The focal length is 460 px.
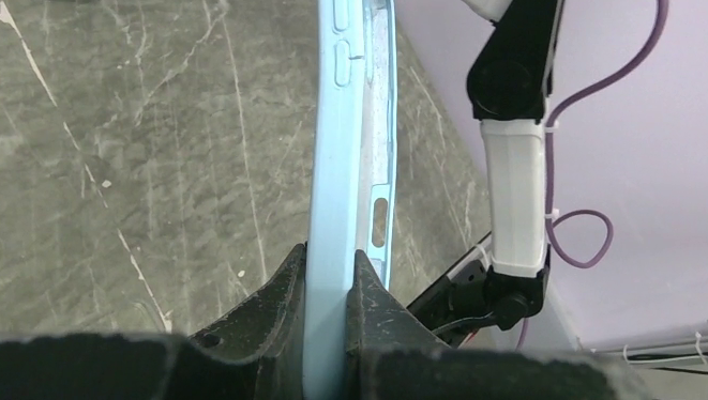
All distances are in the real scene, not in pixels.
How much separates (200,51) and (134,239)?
0.746 feet

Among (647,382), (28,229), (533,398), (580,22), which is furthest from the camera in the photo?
(647,382)

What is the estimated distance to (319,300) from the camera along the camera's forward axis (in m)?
0.102

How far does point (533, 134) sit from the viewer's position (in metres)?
0.413

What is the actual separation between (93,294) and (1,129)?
0.476 feet

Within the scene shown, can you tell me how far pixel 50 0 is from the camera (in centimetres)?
41.2

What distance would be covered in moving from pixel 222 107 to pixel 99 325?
0.251 m

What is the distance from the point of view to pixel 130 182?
0.402 m

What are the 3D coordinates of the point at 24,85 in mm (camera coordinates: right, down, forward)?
(-269, -94, 373)

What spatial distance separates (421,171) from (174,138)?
0.378 meters

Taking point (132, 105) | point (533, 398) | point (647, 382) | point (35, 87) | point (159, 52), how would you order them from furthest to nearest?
point (647, 382) → point (159, 52) → point (132, 105) → point (35, 87) → point (533, 398)

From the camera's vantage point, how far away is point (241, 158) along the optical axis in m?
0.490

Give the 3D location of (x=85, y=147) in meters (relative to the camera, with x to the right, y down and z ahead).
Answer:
(-0.227, -0.045, 0.387)

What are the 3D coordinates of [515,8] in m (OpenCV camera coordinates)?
(0.124, -0.147, 0.353)

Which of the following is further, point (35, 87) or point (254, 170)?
point (254, 170)

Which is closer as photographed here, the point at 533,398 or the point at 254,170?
the point at 533,398

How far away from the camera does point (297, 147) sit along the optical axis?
54.9 cm

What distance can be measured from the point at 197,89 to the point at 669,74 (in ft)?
2.056

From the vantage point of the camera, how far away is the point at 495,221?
49.4 centimetres

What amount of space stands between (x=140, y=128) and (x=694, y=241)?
76.3 cm

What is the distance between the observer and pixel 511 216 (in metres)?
0.480

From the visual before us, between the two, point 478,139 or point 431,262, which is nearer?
point 431,262

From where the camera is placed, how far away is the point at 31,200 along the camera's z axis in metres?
0.347
